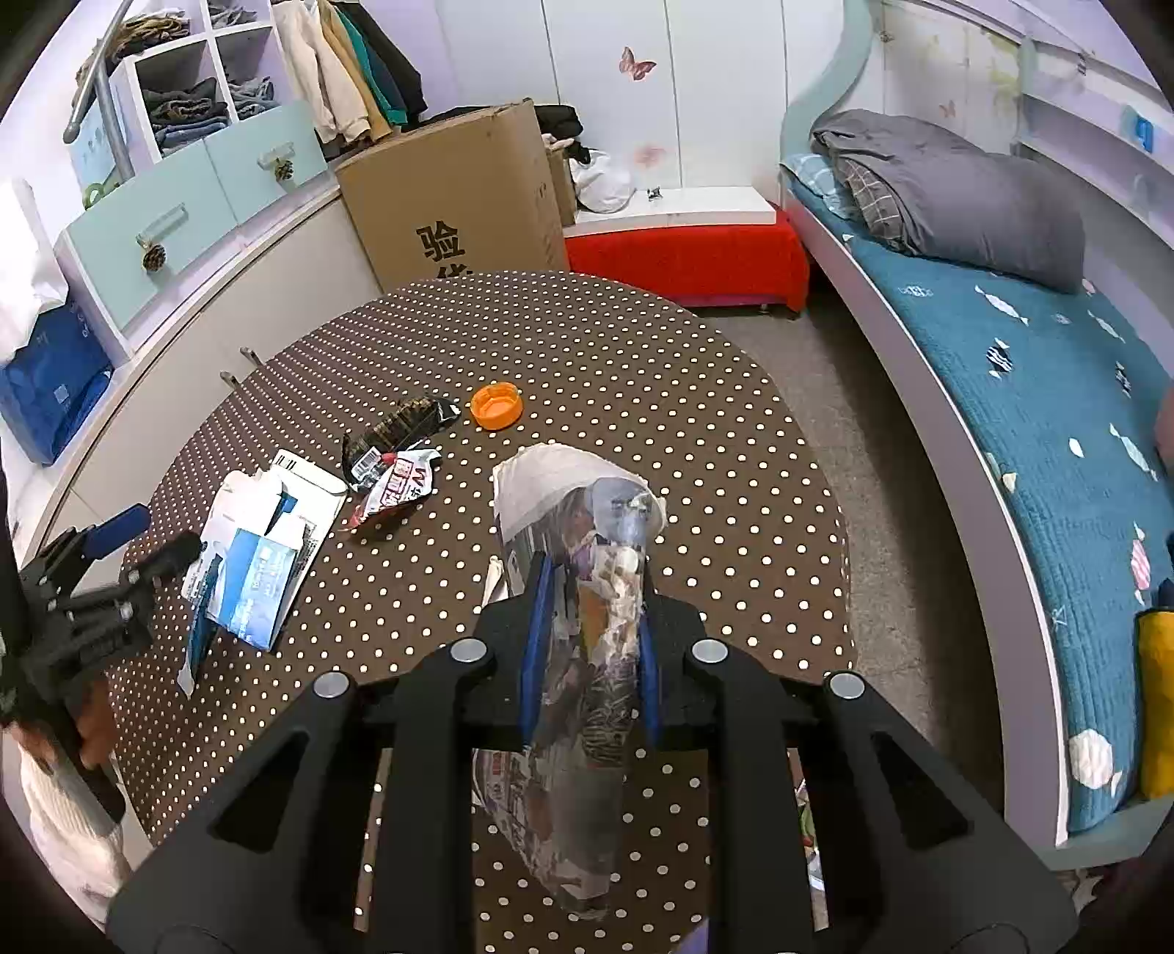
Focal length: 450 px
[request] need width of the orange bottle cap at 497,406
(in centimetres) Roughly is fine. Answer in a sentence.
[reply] For the orange bottle cap at 497,406, the width is 3 centimetres.
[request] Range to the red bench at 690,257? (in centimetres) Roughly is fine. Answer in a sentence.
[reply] Seen from the camera, the red bench at 690,257 lies at a depth of 128 centimetres.
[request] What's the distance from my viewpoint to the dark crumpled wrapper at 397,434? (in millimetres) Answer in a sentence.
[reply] Measured from the camera, the dark crumpled wrapper at 397,434 is 249 millimetres away.
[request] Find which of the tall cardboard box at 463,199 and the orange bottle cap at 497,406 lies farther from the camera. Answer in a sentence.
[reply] Out of the tall cardboard box at 463,199 and the orange bottle cap at 497,406, the one further from the camera is the tall cardboard box.
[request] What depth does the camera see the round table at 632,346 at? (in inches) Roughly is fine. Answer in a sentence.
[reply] The round table at 632,346 lies at roughly 11 inches from the camera.
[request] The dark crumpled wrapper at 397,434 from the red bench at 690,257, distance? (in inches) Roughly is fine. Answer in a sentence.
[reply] Measured in 3D, the distance from the dark crumpled wrapper at 397,434 to the red bench at 690,257 is 49 inches.
